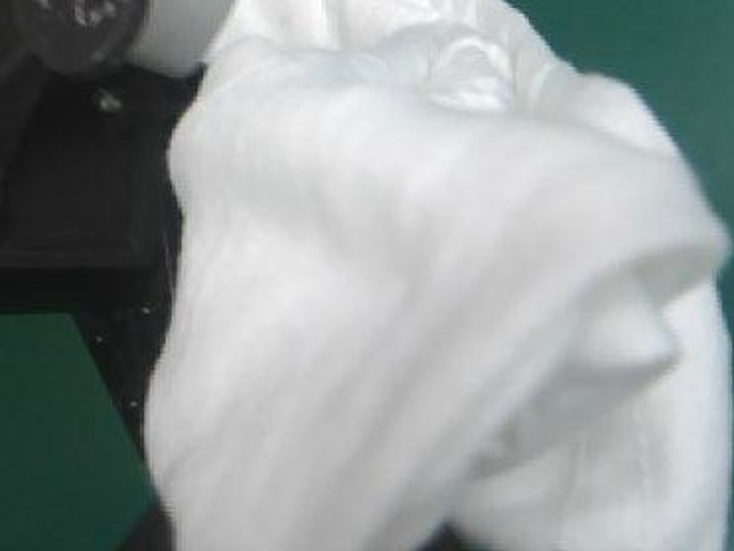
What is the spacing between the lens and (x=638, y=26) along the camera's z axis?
10.29 inches

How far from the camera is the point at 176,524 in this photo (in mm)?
89

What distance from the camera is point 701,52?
25.4 centimetres

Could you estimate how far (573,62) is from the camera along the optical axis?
27.0cm

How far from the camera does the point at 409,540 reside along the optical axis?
8.8 cm

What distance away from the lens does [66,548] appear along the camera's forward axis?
1.149 ft

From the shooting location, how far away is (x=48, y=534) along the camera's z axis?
354 millimetres

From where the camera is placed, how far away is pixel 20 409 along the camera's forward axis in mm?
363

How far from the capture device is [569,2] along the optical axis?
270 millimetres
